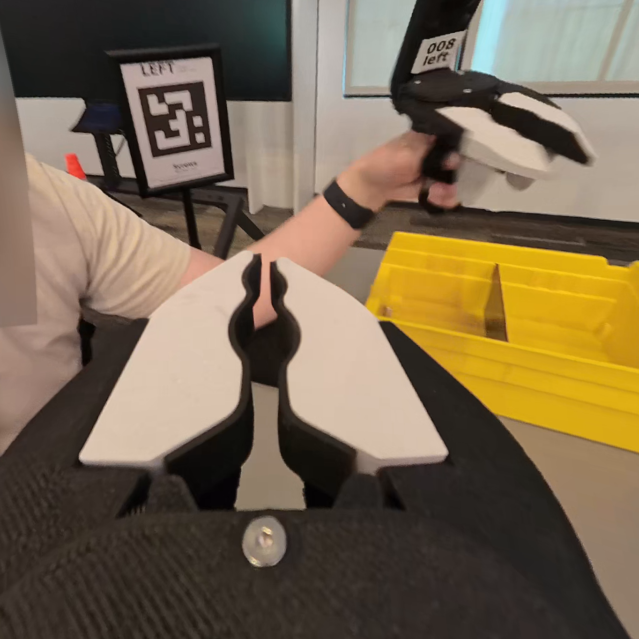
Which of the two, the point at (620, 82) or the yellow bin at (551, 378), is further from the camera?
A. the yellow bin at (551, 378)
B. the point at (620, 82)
B
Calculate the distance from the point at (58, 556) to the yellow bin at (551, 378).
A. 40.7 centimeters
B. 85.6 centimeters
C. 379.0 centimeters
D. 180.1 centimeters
A
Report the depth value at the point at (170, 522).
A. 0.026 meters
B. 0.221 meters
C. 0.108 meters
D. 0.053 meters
D
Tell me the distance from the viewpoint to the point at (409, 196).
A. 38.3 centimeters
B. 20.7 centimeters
A
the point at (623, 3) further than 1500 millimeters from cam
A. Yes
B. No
A
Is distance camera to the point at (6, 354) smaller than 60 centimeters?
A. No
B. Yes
B
